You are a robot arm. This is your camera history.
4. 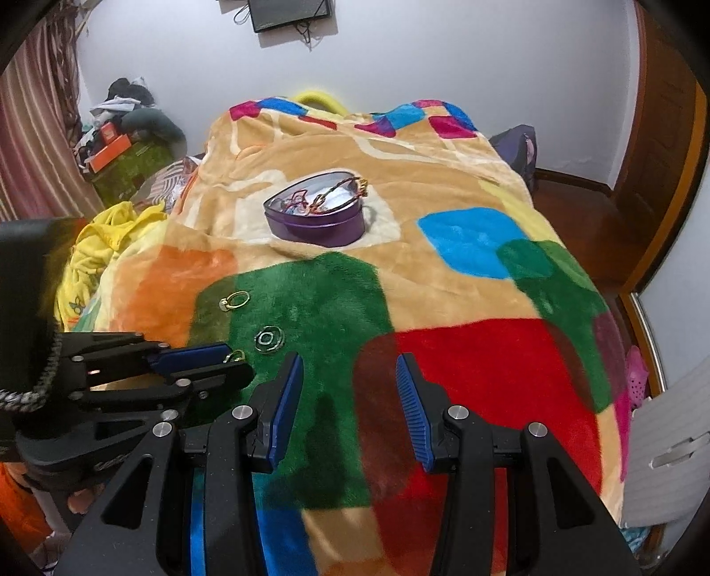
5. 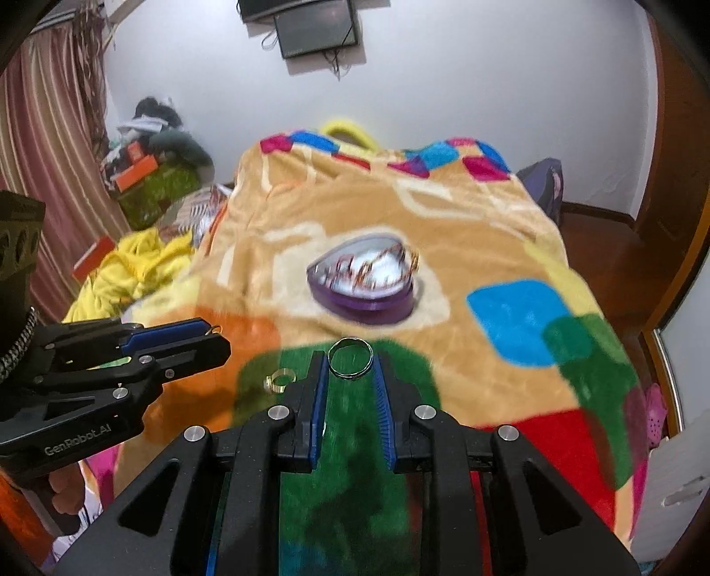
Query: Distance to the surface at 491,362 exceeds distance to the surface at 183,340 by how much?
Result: The surface at 491,362 sits 2.4 inches further back.
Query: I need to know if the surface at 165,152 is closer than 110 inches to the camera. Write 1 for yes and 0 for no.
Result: 1
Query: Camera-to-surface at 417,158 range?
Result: The camera is 27.3 inches from the surface at 417,158.
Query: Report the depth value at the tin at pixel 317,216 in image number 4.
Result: About 8.8 inches from the camera.
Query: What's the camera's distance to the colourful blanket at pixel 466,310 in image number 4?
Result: It's 6.3 inches away.
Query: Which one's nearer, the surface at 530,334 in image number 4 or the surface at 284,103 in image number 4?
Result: The surface at 530,334 in image number 4 is the nearer one.
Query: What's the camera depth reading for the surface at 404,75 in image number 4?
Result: That's 41.4 inches.
